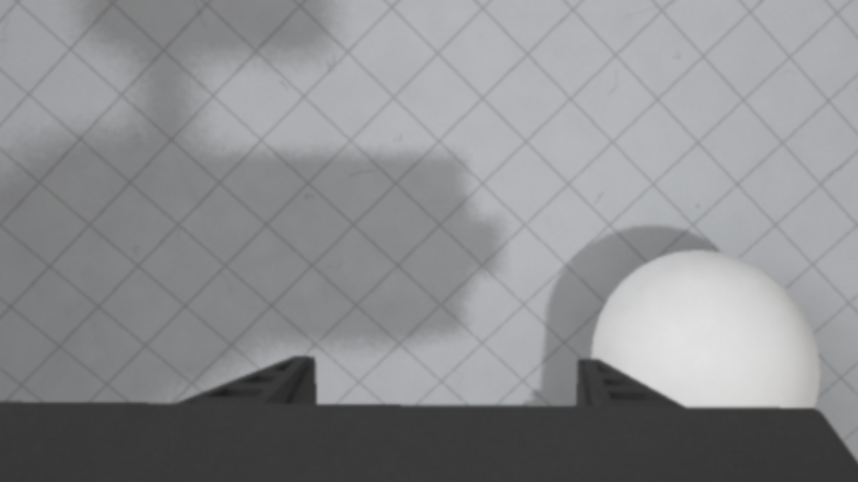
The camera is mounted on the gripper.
Distance-wise, which is closer to the fingertips: the surface at (206,327) or the bulb? bulb
